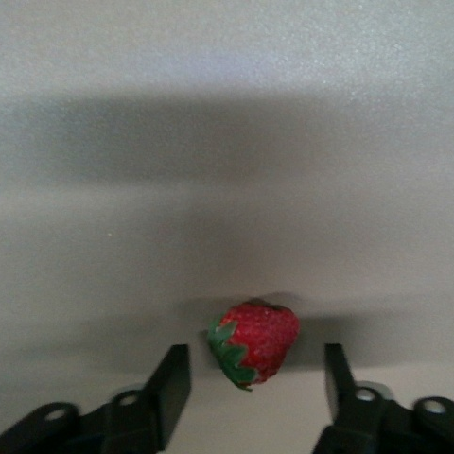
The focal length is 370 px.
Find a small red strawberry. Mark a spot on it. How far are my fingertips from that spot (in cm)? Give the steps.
Where the fingertips would meet: at (257, 361), depth ~ 16.4 cm
Small red strawberry: at (251, 340), depth ~ 14.1 cm
Forward = object depth - fingertip depth = 14.1 - 16.4 = -2.3 cm
Right of the fingertips ~ -0.1 cm
Down from the fingertips ~ -1.7 cm
Total distance = sqrt(forward**2 + right**2 + down**2) = sqrt((-2.3)**2 + (-0.1)**2 + (-1.7)**2) = 2.9 cm
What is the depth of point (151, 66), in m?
0.125
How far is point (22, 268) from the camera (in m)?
0.150
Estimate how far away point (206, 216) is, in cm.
14.4
